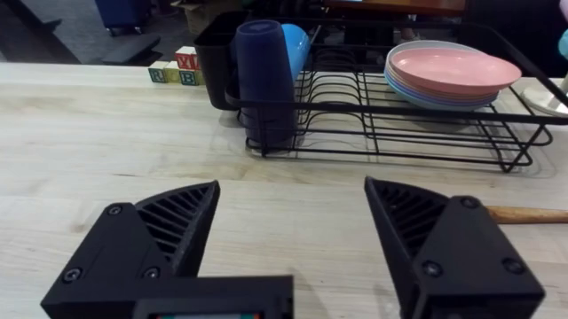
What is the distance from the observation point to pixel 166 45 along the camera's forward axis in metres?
3.04

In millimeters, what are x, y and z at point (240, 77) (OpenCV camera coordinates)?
(-57, -93, 391)

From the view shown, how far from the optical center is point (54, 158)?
44.2 cm

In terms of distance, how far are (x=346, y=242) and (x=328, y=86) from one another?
0.34 metres

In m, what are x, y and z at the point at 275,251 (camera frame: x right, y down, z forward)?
(-0.013, 0.098, 0.328)

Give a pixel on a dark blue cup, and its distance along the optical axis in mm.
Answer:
(264, 81), 376 mm

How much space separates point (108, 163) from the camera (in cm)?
43.3

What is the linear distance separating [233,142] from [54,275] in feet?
0.83

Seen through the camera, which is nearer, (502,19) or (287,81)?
(287,81)

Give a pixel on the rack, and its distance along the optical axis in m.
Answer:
(399,133), 0.480 m

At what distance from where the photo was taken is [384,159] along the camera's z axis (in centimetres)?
43.6

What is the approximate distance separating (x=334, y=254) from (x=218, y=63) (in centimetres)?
27.6

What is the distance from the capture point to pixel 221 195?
1.273 ft

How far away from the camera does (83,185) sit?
15.79 inches

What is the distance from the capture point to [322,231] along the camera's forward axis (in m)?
0.35

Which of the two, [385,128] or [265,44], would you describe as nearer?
[265,44]

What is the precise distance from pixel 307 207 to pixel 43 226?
0.951 feet

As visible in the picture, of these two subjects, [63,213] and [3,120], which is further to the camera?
[3,120]

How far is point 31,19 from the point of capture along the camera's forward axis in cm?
89.9
